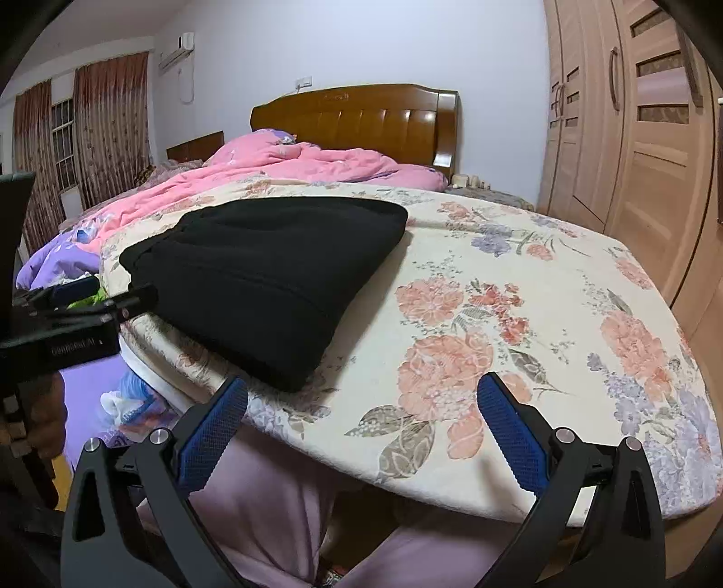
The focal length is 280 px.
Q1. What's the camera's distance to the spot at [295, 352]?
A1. around 170 millimetres

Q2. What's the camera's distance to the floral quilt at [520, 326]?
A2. around 233 millimetres

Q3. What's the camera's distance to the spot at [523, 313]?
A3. around 247 millimetres

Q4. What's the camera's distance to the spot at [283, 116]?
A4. around 1852 millimetres

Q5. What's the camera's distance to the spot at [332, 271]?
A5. around 220 millimetres

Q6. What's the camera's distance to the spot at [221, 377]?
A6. around 196 millimetres

